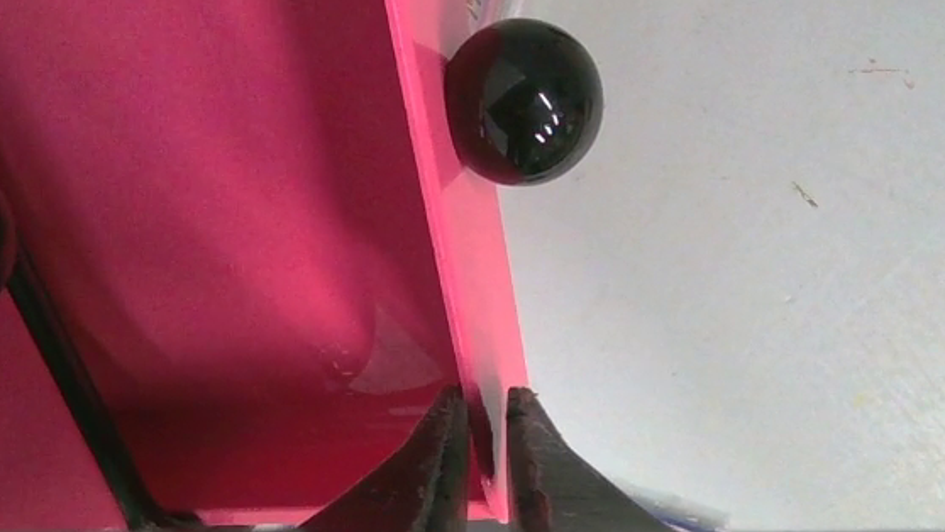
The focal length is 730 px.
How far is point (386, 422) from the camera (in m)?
0.197
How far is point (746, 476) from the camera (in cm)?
26.4
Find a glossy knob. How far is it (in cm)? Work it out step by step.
Pixel: (524, 82)
Edge pixels: (524, 19), (524, 183)
Size in pixels = 183 - 19 = 164 px
Physical size: about 2.9 cm
Distance = focal length * physical size / size in pixels = 730 * 2.9 / 164 = 12.9 cm
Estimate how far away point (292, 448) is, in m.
0.195
